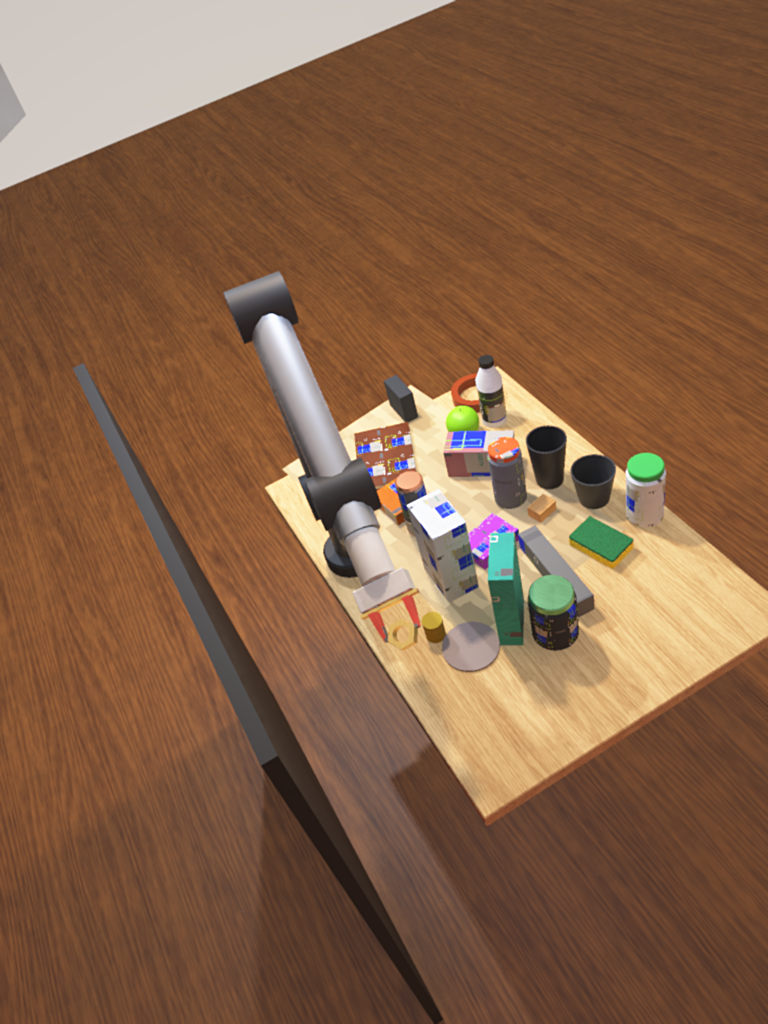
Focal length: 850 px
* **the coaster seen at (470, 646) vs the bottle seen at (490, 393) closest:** coaster
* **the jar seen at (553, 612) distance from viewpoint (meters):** 1.3
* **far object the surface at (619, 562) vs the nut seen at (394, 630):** surface at (619, 562)
